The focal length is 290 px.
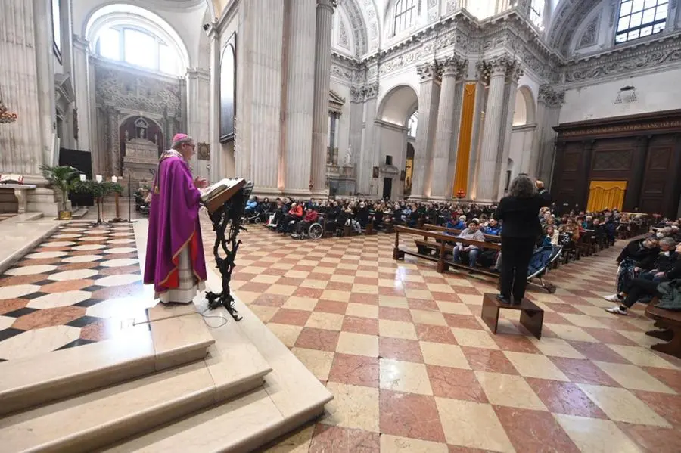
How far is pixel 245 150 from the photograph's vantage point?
1048 centimetres

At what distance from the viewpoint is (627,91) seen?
711 inches

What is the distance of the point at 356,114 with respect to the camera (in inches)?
861

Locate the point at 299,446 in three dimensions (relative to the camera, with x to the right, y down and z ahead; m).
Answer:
(-0.24, 1.27, 1.68)

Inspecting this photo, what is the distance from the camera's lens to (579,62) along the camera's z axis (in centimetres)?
1981

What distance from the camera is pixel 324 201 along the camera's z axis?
37.9ft

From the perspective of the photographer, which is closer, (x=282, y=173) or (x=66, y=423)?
(x=66, y=423)

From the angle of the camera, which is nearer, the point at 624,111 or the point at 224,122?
the point at 224,122

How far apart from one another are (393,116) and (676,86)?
16.1 m

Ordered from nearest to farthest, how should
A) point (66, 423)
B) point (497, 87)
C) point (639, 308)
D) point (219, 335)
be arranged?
1. point (66, 423)
2. point (219, 335)
3. point (639, 308)
4. point (497, 87)

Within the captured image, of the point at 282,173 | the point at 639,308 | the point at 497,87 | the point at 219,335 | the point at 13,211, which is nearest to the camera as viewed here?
the point at 219,335

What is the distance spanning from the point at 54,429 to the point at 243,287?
2.66 metres

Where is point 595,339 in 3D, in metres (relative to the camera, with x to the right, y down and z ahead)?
(2.83, 1.25, 3.22)

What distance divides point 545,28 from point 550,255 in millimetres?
22508

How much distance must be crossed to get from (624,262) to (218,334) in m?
6.19

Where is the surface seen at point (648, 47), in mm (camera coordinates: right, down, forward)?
(18345, -10696, 17344)

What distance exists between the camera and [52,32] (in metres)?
9.02

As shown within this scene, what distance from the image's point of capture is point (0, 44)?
702cm

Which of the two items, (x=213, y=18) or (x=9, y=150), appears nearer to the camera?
(x=9, y=150)

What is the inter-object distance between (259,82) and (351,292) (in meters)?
8.99

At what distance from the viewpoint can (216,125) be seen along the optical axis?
13.9 metres

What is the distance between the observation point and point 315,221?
27.1 ft

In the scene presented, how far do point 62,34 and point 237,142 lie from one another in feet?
28.5
